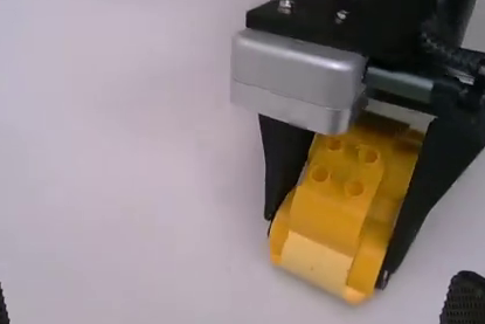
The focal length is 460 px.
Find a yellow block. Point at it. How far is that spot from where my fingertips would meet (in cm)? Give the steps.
Where the fingertips would meet: at (226, 300), depth ~ 9.5 cm
Yellow block: at (332, 228), depth ~ 20.5 cm
Forward = object depth - fingertip depth = 20.5 - 9.5 = 11.0 cm
Right of the fingertips ~ 4.8 cm
Down from the fingertips ~ 0.8 cm
Distance = sqrt(forward**2 + right**2 + down**2) = sqrt(11.0**2 + 4.8**2 + 0.8**2) = 12.0 cm
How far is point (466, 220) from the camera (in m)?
0.234
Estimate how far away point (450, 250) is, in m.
0.230
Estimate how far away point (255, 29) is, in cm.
15.2
